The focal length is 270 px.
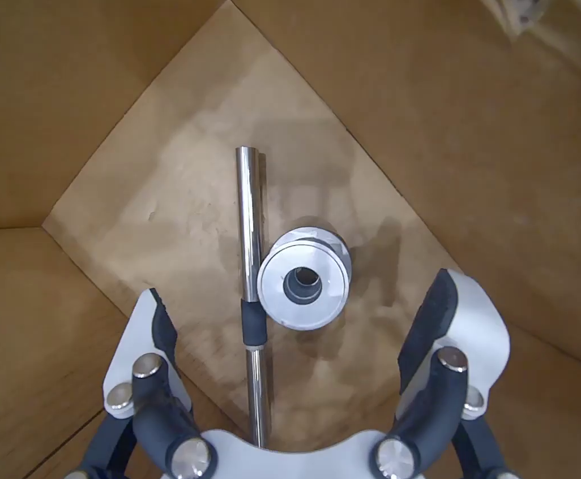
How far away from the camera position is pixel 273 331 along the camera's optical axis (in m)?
0.208

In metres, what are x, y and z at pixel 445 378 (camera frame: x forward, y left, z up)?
(0.065, -0.040, -0.036)

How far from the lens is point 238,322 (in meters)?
0.211

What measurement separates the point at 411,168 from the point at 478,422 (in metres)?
0.116

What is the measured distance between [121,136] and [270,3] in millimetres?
136

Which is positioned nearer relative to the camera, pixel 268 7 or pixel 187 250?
pixel 268 7

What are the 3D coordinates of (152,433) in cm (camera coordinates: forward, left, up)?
(6.4, 3.4, -4.8)

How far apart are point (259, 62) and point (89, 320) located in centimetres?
21.4

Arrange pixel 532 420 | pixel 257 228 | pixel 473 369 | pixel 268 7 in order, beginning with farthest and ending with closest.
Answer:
pixel 257 228
pixel 268 7
pixel 532 420
pixel 473 369

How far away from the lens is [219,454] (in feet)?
0.194

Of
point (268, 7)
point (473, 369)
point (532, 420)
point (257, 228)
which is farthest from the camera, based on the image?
point (257, 228)

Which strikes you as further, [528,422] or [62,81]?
[62,81]

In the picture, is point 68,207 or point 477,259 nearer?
point 477,259

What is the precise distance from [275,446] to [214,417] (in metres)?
0.057

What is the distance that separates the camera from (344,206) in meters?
0.195

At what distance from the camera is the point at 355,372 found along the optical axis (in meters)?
0.206

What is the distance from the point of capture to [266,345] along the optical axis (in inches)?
8.22

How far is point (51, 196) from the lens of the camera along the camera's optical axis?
0.672 ft

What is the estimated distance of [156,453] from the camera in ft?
0.201

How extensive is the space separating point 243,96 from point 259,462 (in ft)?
0.665

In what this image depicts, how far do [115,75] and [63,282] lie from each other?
0.477ft

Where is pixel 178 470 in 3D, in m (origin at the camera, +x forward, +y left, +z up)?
(0.053, 0.024, -0.048)

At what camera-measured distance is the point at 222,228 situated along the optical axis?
20.5cm
